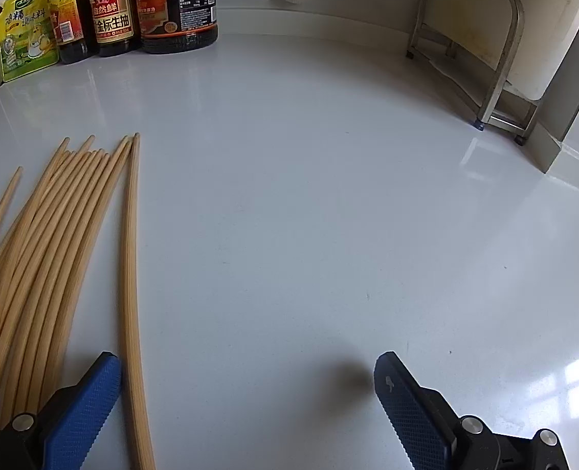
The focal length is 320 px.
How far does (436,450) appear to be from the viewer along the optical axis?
0.060 m

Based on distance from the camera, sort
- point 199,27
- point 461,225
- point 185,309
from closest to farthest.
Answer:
point 185,309
point 461,225
point 199,27

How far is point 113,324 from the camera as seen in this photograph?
0.372ft

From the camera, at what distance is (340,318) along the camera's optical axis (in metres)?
0.130

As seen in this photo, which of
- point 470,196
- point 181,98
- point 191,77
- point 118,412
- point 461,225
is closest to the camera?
point 118,412

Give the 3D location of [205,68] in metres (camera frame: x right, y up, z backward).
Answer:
(-0.080, 0.176, -0.287)

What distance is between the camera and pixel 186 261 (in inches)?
5.43

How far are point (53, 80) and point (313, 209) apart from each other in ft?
1.272

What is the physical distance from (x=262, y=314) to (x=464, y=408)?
102 mm

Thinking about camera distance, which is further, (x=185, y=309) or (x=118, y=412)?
(x=185, y=309)

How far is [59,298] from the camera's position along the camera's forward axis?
0.364 feet

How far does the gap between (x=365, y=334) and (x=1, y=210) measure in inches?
8.86

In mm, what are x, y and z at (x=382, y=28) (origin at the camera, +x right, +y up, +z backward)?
(150, 317, -391)

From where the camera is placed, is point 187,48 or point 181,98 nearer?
point 181,98

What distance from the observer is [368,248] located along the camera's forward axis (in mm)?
156

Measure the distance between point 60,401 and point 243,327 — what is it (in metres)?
0.076

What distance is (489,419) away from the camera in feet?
0.344

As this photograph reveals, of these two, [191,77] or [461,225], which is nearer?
[461,225]

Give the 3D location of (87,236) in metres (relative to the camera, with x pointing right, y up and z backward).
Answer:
(-0.100, 0.002, -0.134)

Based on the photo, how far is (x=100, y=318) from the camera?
0.114 metres

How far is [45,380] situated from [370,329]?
0.456 ft

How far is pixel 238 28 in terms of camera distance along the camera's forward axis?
38.8 centimetres

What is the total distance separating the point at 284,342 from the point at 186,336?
0.039 metres
